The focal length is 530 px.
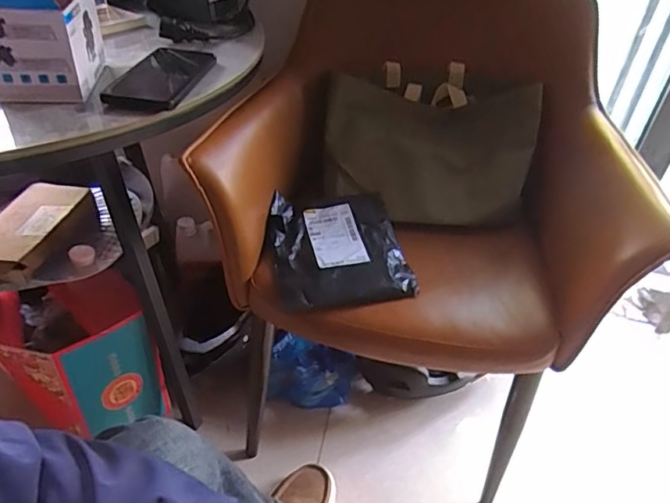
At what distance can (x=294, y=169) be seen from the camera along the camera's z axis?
0.850m

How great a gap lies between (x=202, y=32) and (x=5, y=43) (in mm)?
269

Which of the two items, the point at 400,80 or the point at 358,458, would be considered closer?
the point at 400,80

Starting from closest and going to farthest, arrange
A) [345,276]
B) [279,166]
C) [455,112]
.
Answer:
[345,276] → [279,166] → [455,112]

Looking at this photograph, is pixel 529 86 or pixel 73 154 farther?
pixel 529 86

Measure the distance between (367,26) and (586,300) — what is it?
0.554 metres

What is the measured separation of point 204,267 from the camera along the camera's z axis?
1.247 meters

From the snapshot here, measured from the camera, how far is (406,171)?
88.2cm

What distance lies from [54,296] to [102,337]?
16.5 centimetres

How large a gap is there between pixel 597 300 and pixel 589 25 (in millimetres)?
443

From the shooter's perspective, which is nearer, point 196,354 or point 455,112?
point 455,112

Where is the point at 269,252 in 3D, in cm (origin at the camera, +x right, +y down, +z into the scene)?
(-9.5, 0.2, 76.4)

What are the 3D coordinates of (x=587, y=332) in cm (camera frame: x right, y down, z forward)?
(32.5, 10.4, 68.1)

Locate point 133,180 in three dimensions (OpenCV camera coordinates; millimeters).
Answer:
(-380, -135, 999)

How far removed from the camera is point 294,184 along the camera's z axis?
0.845 meters

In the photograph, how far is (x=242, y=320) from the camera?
102.2 centimetres

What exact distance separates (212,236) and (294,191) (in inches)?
16.11

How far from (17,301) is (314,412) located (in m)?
0.598

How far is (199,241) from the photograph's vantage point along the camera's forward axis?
1.193 m

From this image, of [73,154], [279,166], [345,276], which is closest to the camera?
[73,154]

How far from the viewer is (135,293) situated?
941 millimetres

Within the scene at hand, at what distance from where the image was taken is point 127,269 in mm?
911

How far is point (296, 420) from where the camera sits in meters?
1.063
